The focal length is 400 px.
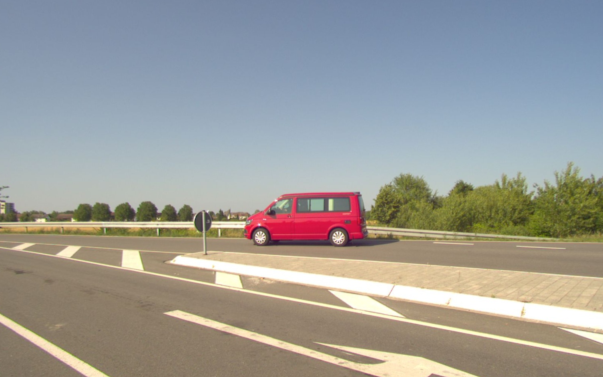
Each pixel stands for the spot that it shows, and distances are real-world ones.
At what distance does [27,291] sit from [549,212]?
33.3 m

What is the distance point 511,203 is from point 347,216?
2344 cm

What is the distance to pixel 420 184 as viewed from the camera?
68.0 metres

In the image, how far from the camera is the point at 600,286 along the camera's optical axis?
6293 mm

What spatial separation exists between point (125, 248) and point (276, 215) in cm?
618

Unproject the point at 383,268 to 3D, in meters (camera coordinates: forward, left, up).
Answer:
(8.54, -1.78, -1.67)

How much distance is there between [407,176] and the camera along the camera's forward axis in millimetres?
69481

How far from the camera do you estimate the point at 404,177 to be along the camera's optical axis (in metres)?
68.8

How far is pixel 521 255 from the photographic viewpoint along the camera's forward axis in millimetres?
11590

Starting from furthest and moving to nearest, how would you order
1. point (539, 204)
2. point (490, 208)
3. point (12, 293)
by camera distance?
1. point (490, 208)
2. point (539, 204)
3. point (12, 293)

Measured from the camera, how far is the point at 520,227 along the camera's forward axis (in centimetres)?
3047

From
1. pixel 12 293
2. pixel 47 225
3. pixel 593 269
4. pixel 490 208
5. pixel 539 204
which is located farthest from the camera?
pixel 490 208

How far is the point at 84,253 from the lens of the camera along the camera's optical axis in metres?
14.3

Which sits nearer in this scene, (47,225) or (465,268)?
(465,268)

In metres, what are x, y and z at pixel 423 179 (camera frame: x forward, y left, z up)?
(68.97, -21.19, 1.48)

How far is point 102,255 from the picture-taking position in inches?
523

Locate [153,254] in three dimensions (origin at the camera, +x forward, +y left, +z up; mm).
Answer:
(13501, 4990, -2169)

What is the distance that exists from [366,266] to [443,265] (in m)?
2.38

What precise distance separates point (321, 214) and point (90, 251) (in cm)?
869

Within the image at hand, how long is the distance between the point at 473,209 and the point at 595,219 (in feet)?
28.8

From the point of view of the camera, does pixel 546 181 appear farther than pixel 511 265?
Yes

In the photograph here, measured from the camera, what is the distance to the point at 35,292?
7463 millimetres

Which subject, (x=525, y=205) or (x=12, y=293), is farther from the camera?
(x=525, y=205)
